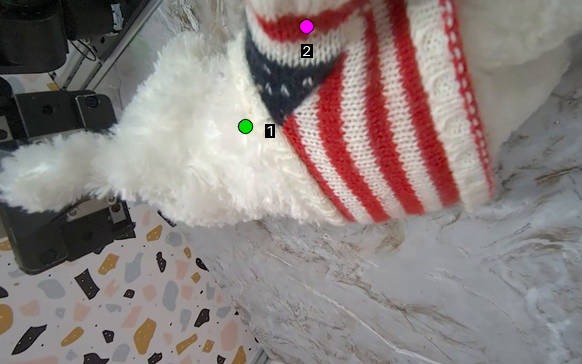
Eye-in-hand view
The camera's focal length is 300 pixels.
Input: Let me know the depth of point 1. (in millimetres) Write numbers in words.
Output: one hundred twenty-three millimetres
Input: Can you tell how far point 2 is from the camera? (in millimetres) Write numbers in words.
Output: eighty millimetres
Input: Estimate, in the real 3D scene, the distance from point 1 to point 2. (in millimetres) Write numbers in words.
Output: fifty-two millimetres
